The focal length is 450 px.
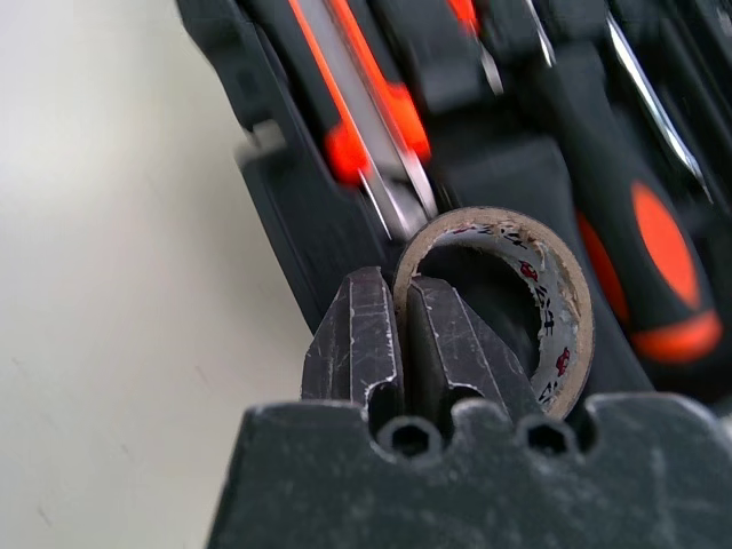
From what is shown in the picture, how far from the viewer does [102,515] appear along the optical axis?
0.123m

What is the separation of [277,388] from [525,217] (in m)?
0.083

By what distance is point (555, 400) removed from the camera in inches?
3.92

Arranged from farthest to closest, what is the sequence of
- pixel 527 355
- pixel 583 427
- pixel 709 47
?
pixel 709 47, pixel 527 355, pixel 583 427

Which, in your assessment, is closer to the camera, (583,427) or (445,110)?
(583,427)

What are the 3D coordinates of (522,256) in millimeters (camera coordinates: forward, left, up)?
(109, -38, 5)

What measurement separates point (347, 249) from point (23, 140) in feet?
0.354

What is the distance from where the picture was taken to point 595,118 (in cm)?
12.6

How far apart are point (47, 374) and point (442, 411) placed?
12.0 centimetres

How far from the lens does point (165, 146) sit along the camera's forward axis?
14.0 cm

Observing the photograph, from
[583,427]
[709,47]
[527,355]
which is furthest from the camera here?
[709,47]

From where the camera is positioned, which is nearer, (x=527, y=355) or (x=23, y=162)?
(x=527, y=355)

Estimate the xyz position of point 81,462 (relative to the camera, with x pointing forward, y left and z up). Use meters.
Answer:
(0.125, 0.079, -0.052)

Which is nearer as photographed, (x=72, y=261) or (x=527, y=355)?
(x=527, y=355)

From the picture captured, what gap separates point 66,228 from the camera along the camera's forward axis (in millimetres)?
134

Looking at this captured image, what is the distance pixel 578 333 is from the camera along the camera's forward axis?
0.097 metres

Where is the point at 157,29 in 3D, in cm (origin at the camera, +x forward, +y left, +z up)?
(14.6, 6.7, 8.1)

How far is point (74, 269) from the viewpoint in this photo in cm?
13.2

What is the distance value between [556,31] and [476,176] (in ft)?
0.175

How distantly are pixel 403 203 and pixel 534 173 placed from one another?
0.123 ft

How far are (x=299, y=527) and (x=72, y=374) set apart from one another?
116 mm

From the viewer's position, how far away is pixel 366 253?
118mm

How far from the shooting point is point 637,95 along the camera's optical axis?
136 millimetres
